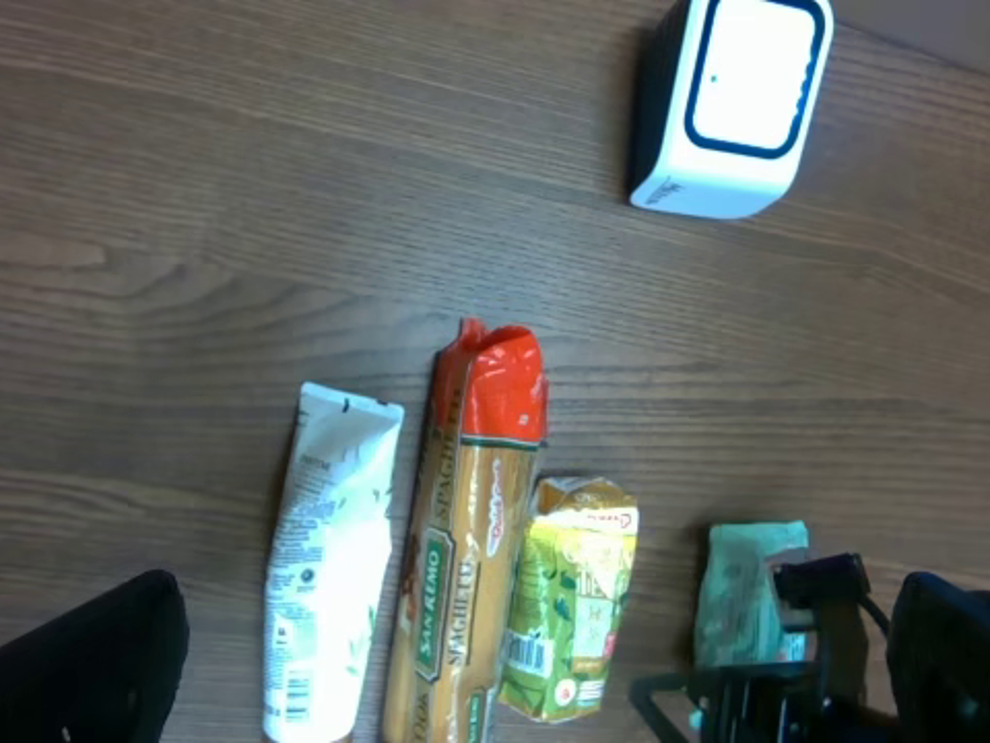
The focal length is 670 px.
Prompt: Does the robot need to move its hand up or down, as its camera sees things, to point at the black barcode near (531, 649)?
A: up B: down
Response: B

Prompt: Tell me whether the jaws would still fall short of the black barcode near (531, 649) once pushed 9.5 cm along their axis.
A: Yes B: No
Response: A

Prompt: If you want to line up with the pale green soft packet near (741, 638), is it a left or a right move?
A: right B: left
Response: A

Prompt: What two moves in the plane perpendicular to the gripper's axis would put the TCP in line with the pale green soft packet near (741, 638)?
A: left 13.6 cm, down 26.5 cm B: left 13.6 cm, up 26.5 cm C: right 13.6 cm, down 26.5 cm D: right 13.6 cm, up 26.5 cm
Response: C

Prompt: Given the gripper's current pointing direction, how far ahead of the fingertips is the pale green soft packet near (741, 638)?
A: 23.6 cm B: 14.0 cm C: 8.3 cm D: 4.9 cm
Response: A

